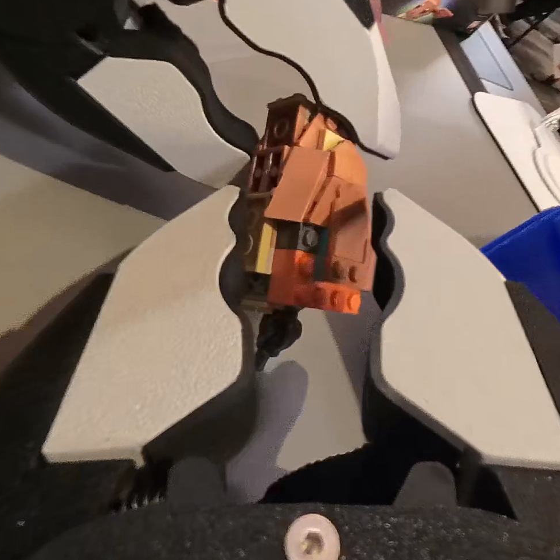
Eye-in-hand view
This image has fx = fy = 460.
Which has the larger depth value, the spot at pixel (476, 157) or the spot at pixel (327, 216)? the spot at pixel (476, 157)
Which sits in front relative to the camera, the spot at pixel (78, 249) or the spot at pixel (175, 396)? the spot at pixel (175, 396)
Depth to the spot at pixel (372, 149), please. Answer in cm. approximately 15.0 cm
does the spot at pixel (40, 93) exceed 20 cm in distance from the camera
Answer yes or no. no
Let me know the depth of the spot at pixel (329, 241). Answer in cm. approximately 13.4 cm
